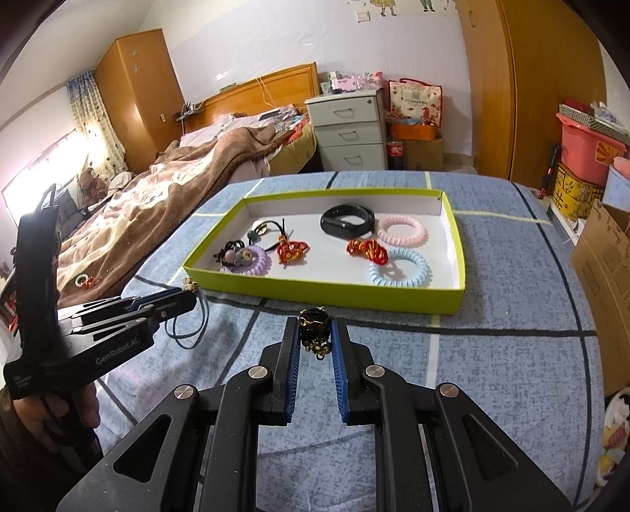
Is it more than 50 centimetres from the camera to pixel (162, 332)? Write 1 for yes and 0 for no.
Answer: 0
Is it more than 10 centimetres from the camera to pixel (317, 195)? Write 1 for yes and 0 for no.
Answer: 1
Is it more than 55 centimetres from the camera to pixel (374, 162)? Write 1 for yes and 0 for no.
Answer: 1
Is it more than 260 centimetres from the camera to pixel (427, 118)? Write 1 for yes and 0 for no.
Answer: 0
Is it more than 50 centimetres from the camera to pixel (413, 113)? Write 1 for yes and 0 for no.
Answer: 1
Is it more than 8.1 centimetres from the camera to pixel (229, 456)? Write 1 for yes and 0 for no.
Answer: 0
